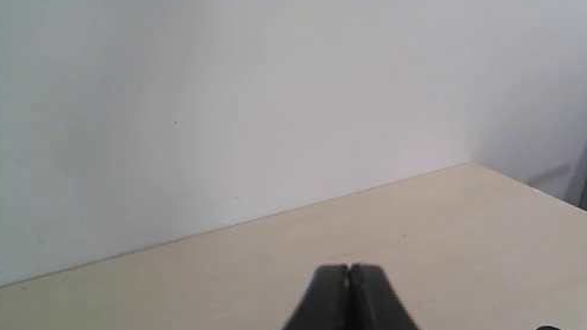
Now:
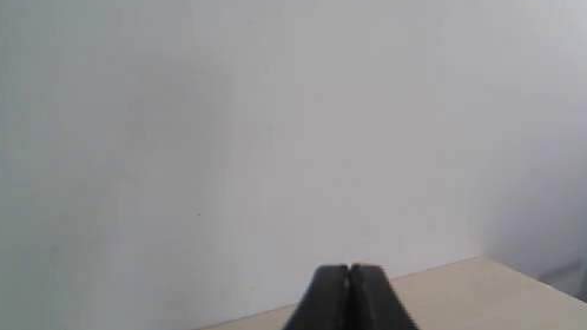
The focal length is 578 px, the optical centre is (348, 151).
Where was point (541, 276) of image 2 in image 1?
[530, 179]
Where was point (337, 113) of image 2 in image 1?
[321, 11]
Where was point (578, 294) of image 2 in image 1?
[565, 195]
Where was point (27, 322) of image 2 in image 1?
out of view
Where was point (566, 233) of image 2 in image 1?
[556, 138]
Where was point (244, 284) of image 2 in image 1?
[227, 193]
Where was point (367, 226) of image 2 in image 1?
[354, 133]
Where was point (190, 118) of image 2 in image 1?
[158, 15]
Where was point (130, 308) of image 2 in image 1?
[107, 218]
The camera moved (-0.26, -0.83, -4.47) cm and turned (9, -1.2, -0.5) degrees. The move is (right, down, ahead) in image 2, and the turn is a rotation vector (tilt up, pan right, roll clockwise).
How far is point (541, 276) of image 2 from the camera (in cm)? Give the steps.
Same point in image 1: (530, 179)
Lens distortion: small
Without the rotation = (530, 179) rotated by (-9, 1.2, 0.5) degrees = (547, 274)
Shift in x = 547 − 541 = 6 px, too small to triangulate
Estimated depth ≈ 135.4 cm
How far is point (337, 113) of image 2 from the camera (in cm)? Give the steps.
Same point in image 1: (321, 11)
Lens distortion: small
Without the rotation = (321, 11) rotated by (-9, 1.2, 0.5) degrees = (334, 104)
Shift in y = 104 − 113 = -9 px, too small to triangulate
Estimated depth ≈ 85.2 cm
